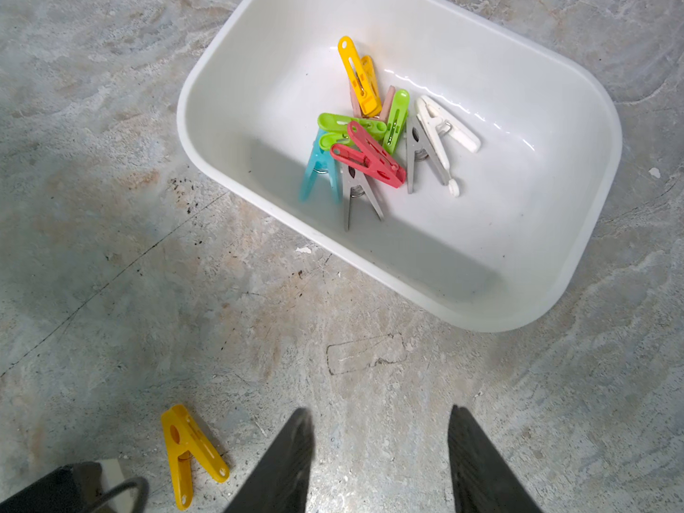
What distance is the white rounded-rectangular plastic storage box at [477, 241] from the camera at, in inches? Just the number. 9
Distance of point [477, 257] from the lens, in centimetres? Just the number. 22
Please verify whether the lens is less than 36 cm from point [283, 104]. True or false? True
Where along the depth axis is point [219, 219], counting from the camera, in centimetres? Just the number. 25
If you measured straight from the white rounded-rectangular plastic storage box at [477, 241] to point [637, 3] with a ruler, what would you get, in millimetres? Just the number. 259
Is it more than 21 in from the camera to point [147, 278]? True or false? False
